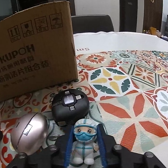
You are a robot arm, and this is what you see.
[request] For a two-finger grasp, how wide is the small masked figurine at column 84, row 144? Reply in plain English.
[reply] About 21 mm across.
[request] Work out how far the small masked figurine at column 84, row 144 is from the camera's viewpoint. Reply in plain English.
[reply] Its depth is about 103 mm.
